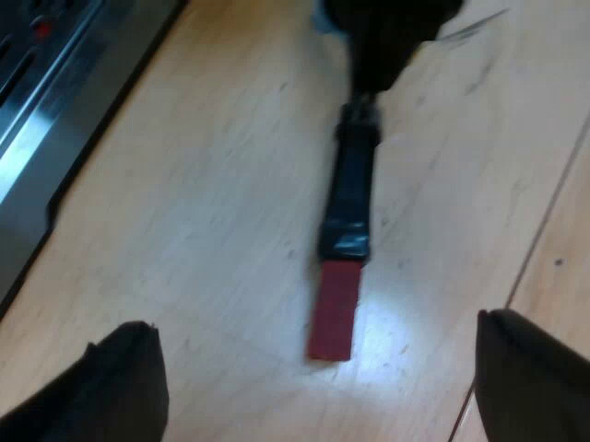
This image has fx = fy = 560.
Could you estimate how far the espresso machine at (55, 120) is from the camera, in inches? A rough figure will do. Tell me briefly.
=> The espresso machine at (55, 120) lies at roughly 11 in from the camera.
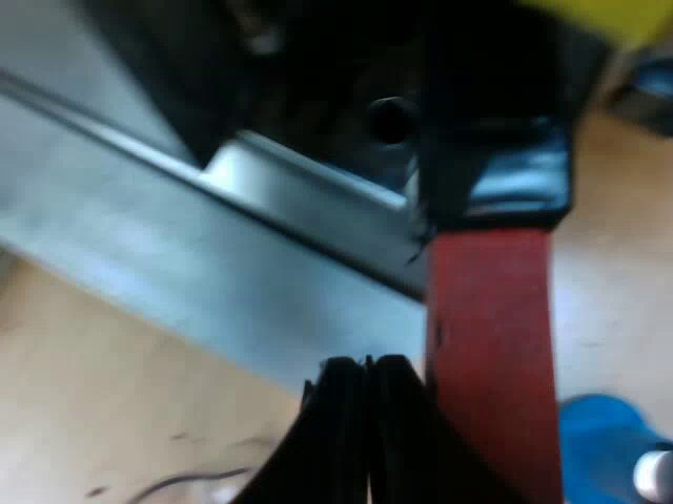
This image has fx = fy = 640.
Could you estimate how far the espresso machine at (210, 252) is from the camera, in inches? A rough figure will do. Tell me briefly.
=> The espresso machine at (210, 252) lies at roughly 10 in from the camera.
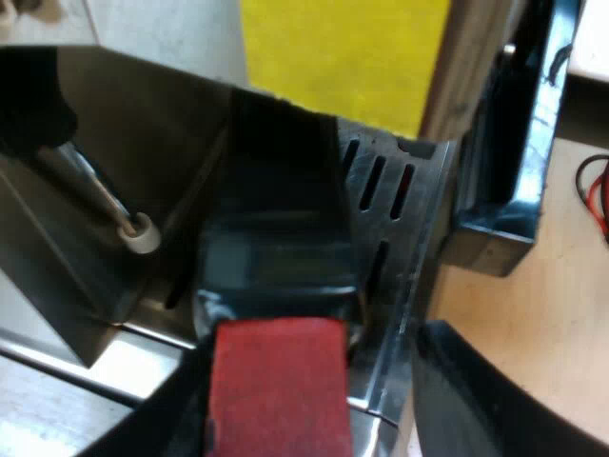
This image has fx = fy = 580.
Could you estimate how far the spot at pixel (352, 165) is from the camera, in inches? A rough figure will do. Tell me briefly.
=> The spot at pixel (352, 165) lies at roughly 12 in from the camera.
